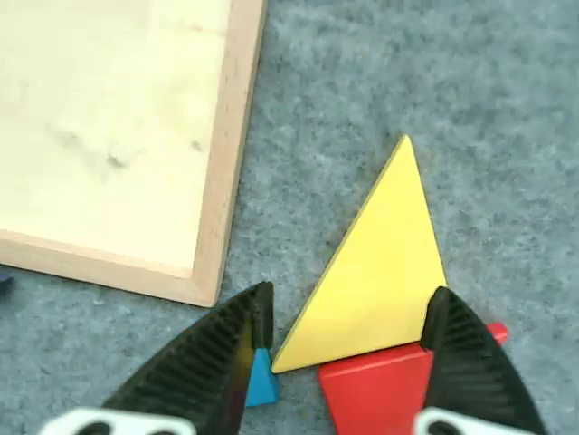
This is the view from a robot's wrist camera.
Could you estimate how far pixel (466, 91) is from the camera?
roughly 13.1 cm

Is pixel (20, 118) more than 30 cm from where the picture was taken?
no

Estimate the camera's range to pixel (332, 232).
roughly 14.4 cm

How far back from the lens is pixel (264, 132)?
roughly 13.8 cm

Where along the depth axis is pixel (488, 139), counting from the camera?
roughly 13.4 cm

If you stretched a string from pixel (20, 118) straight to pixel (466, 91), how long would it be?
roughly 15.0 cm

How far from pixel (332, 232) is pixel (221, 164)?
roughly 4.5 cm

